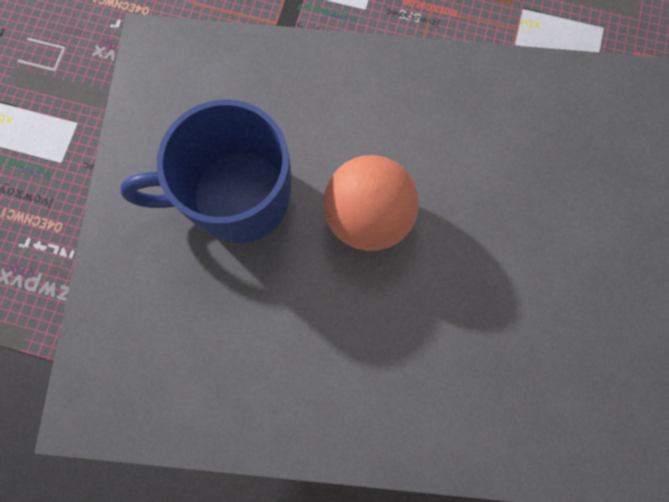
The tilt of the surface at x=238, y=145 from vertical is 8°.
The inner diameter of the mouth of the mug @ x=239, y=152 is 7.6 cm.
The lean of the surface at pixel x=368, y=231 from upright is 37°.
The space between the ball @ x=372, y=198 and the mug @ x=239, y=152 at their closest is 2.4 cm.
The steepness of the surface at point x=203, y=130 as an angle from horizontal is 87°.
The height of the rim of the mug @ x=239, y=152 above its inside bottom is 6.7 cm.
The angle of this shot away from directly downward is 13°.
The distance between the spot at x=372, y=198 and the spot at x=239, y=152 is 12.7 cm.
